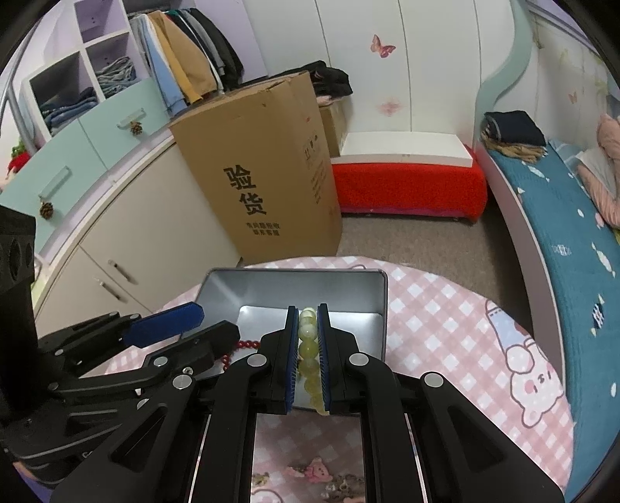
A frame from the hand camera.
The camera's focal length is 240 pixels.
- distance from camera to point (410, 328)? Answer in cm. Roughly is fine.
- Roughly 19 centimeters from the viewpoint.
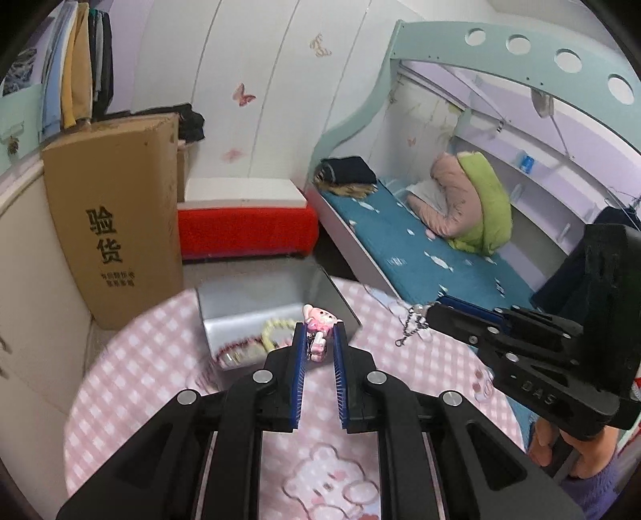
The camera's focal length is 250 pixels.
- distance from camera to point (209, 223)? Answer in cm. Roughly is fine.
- Roughly 111 centimeters from the viewpoint.
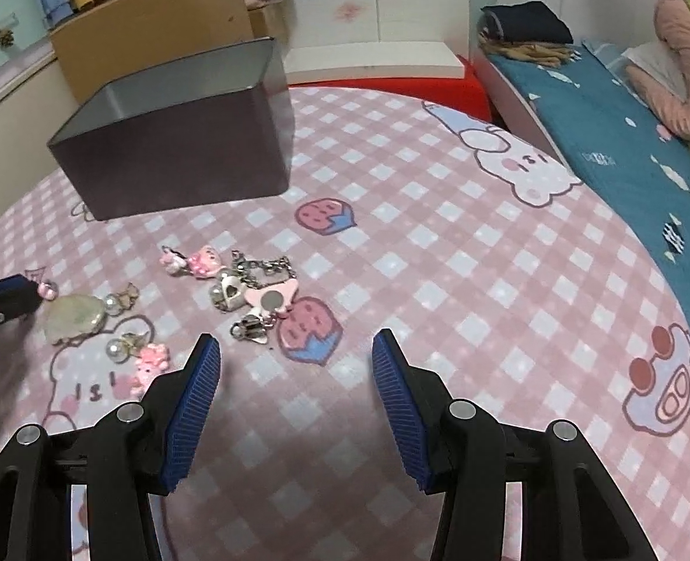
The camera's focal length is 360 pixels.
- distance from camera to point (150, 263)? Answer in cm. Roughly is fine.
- Roughly 18 centimeters from the viewpoint.
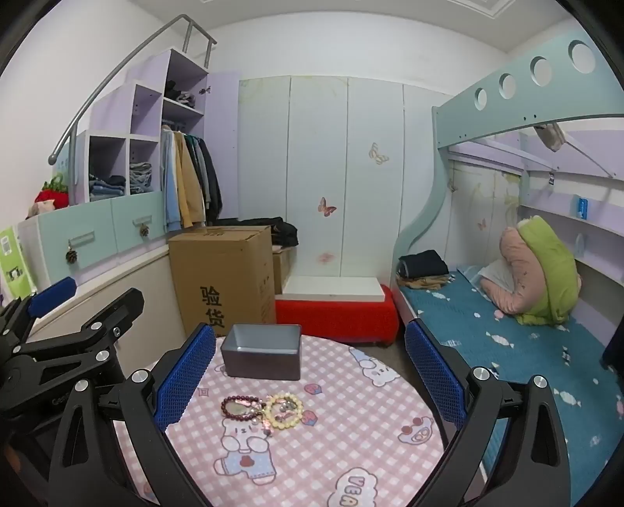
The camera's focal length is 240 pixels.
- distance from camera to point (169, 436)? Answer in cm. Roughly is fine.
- Roughly 26 centimeters from the viewpoint.
